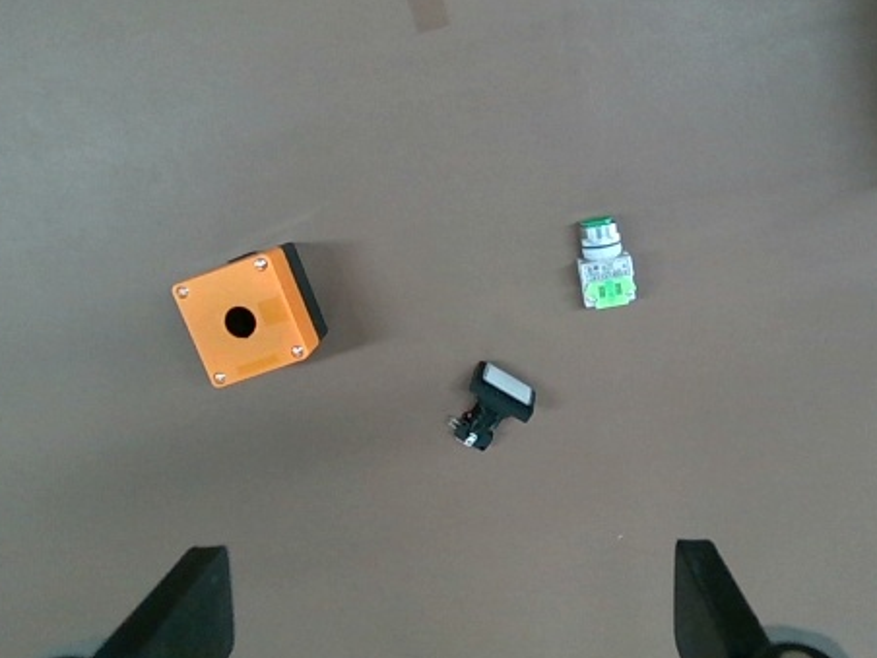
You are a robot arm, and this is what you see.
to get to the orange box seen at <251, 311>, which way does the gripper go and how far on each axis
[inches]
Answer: 6.3 inches to the left, then 0.3 inches up, then 13.4 inches forward
